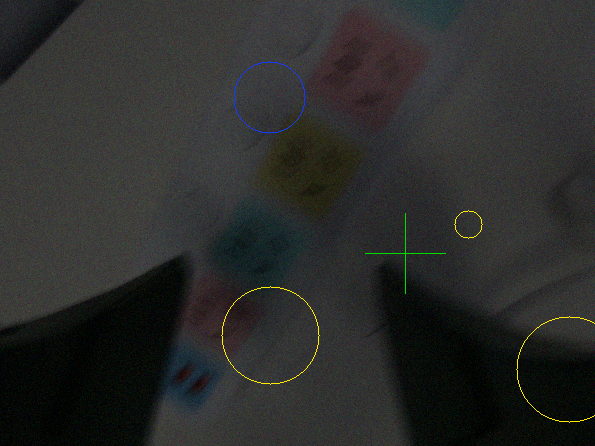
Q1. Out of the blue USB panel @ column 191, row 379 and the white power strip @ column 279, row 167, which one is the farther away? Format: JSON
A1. {"value": "blue USB panel"}

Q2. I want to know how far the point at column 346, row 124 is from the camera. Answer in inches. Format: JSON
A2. {"value_in": 5.7}

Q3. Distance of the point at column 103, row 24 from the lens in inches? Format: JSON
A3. {"value_in": 6.9}

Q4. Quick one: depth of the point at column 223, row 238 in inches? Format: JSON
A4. {"value_in": 6.4}

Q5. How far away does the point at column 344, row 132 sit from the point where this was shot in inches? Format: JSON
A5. {"value_in": 5.7}

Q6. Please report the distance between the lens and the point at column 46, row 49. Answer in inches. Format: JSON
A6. {"value_in": 7.2}

